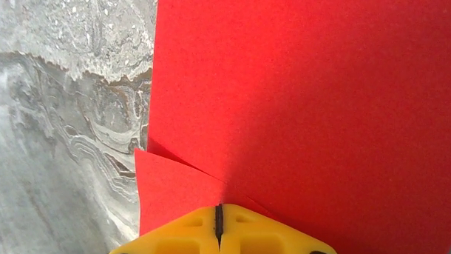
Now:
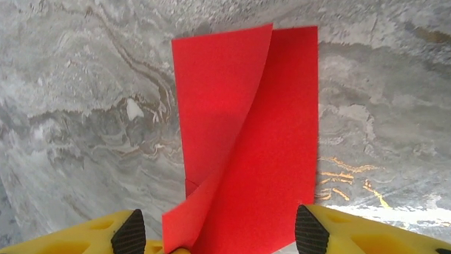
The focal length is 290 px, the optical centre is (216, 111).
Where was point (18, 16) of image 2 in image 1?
out of view
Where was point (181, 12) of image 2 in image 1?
out of view
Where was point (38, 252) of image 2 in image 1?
on the gripper
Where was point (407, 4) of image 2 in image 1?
out of view
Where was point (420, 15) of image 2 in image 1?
out of view
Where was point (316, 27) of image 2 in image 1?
out of view
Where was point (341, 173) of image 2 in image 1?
out of view
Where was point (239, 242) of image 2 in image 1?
out of view
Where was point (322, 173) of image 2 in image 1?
out of view
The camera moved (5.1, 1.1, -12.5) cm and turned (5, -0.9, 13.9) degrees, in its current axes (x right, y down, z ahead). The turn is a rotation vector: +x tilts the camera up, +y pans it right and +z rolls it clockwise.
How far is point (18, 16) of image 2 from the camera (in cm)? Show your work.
Same point in image 1: out of view, so can't triangulate
Depth by eye ≈ 33.2 cm
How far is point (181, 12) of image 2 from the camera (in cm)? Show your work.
Same point in image 1: out of view, so can't triangulate
Depth by eye ≈ 17.6 cm
